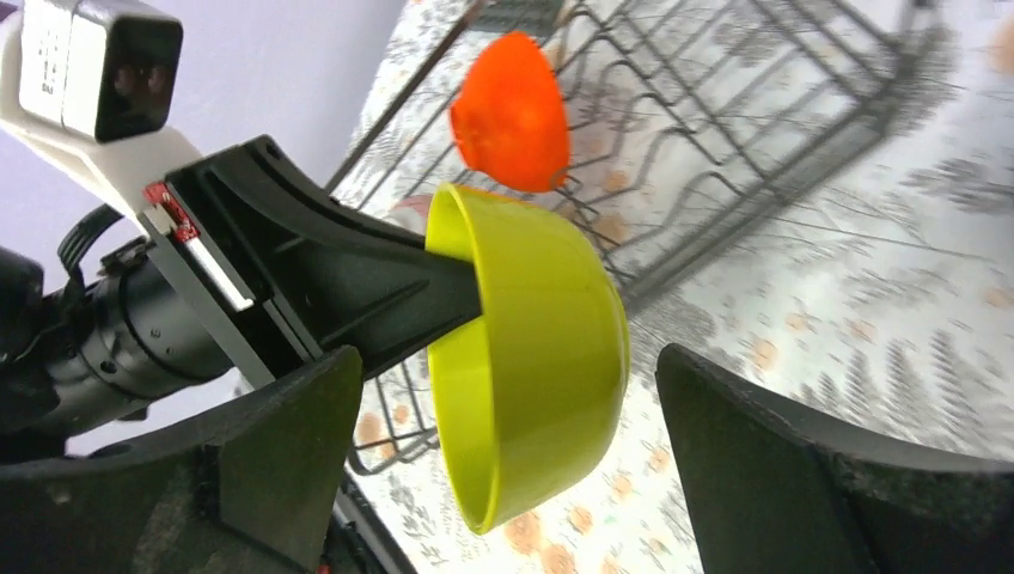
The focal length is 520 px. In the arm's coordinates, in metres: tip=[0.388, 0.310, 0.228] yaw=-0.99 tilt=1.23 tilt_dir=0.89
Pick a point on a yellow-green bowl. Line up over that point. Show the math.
Yellow-green bowl: at (530, 367)
Where the gripper would land: (750, 388)
Error right in the picture ≈ 0.014 m (as if seen from straight overhead; perspective puts the point's pixel left of the landing spot)
Error up in the picture ≈ -0.004 m
Picture right, in the arm's axes = (cos(yaw), sin(yaw)) = (cos(-0.99), sin(-0.99)) = (0.549, -0.836)
Picture up, in the arm's axes = (-sin(yaw), cos(yaw)) = (0.836, 0.549)
Move = error right × picture right + error up × picture up = 0.014 × (0.549, -0.836) + (-0.004) × (0.836, 0.549) = (0.004, -0.014) m
Target = tip + move = (0.388, 0.310) + (0.004, -0.014) = (0.392, 0.296) m
Length of the move = √(0.004² + (-0.014)²) = 0.015 m
Lined up before the move (within 0.02 m)? 0.015 < 0.02, so yes
